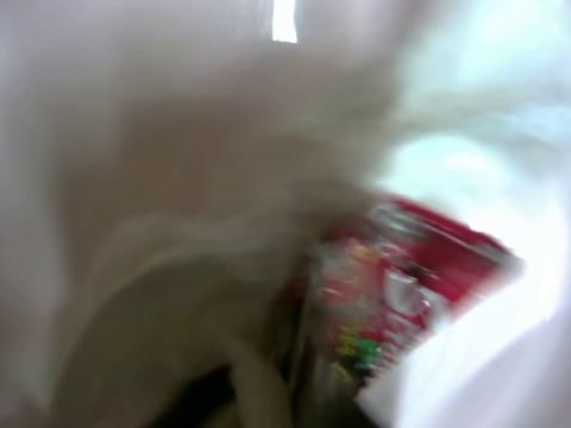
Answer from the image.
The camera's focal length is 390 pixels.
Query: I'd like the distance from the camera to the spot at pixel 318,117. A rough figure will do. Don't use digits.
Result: nine centimetres
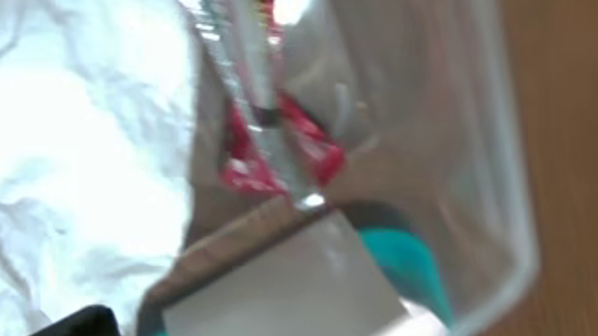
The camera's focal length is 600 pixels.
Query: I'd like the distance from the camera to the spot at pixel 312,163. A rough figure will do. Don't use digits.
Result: twenty-five centimetres
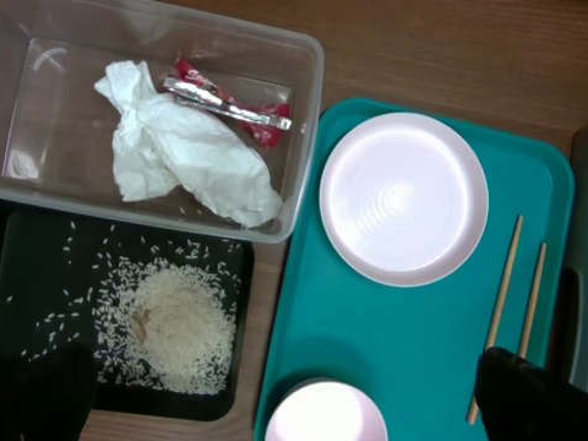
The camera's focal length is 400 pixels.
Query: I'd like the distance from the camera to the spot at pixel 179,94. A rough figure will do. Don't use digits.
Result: forty centimetres
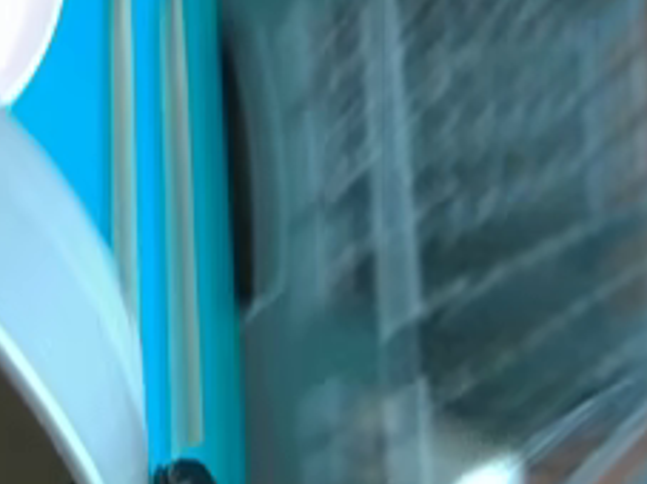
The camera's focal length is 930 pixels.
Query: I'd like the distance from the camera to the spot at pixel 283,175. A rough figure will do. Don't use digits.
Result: forty-seven centimetres
